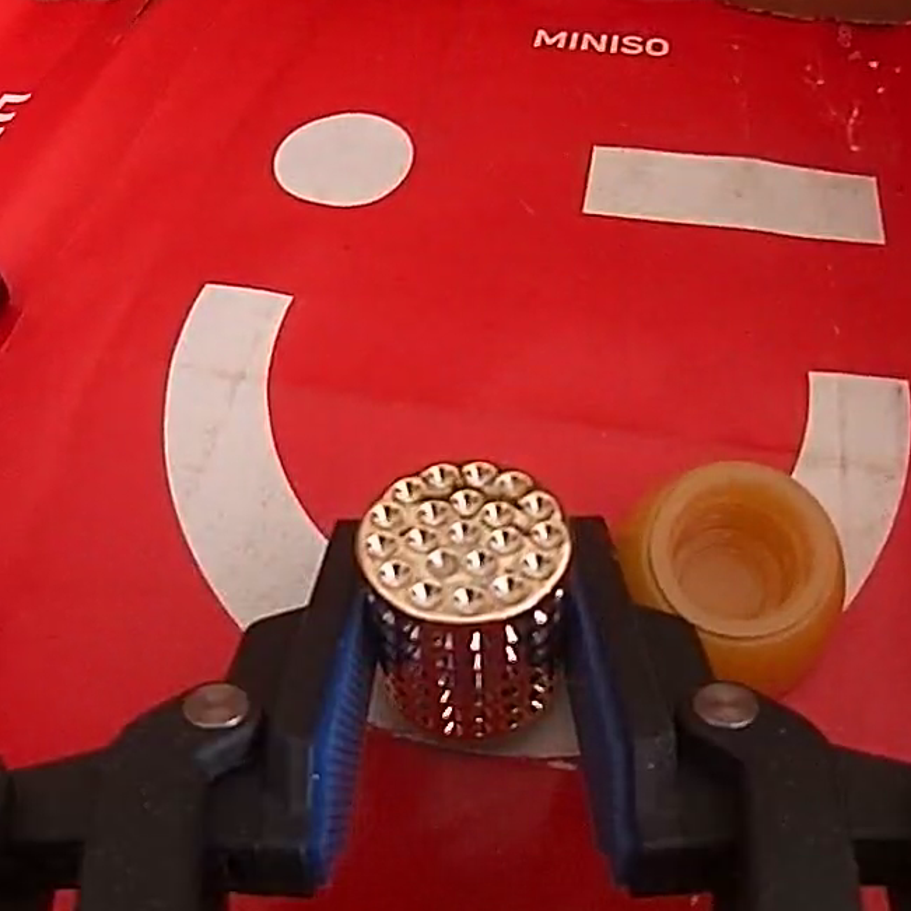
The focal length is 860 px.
Estimate the gold studded cylinder's real width, not how big it looks in the image. I need it in centimetres. Tell me briefly.
Approximately 2.2cm.
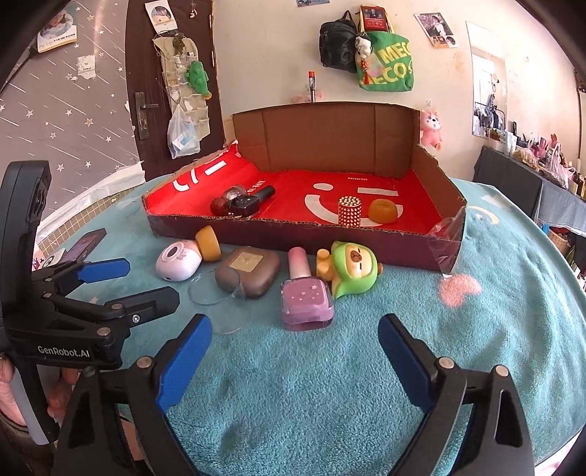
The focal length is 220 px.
Estimate the pink nail polish bottle's real width, not how big it looks in the image. I need it in centimetres. Tell me briefly.
Approximately 3.4cm.
